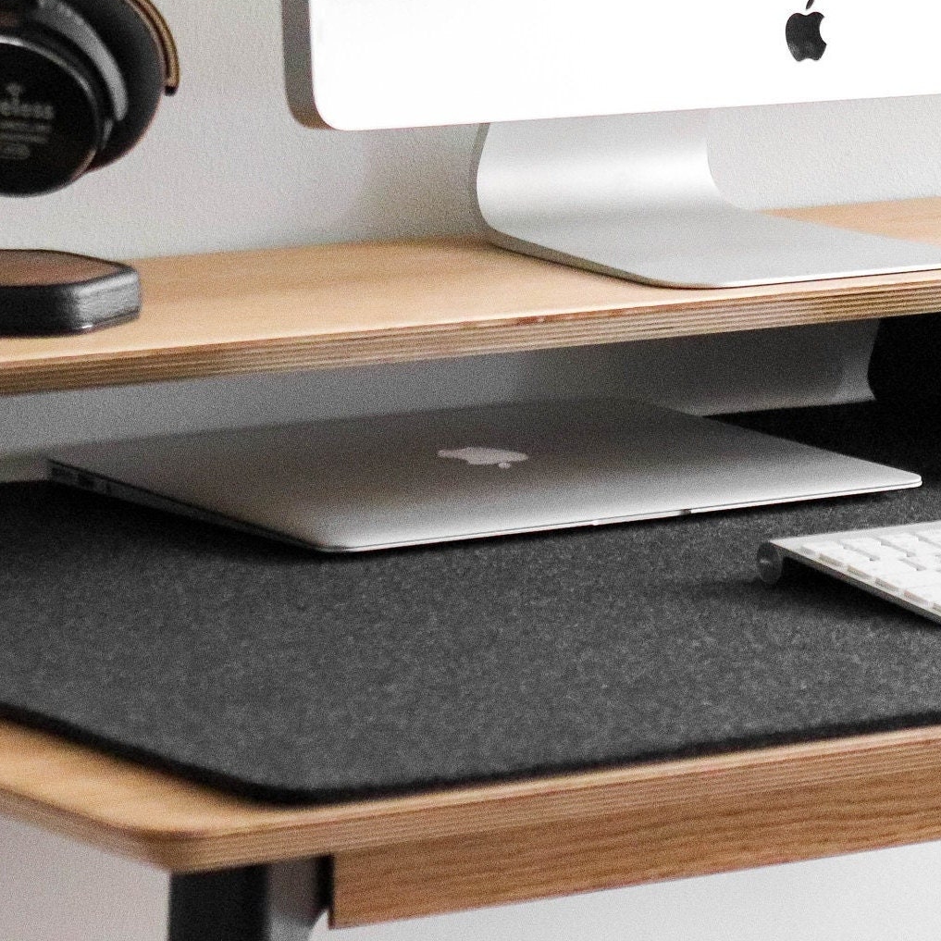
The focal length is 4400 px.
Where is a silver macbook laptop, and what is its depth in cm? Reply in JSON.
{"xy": [464, 476], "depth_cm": 171.4}
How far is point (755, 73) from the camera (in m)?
1.747
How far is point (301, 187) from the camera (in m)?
1.886
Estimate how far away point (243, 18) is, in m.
1.865
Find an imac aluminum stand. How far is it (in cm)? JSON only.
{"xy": [659, 206], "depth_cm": 181.9}
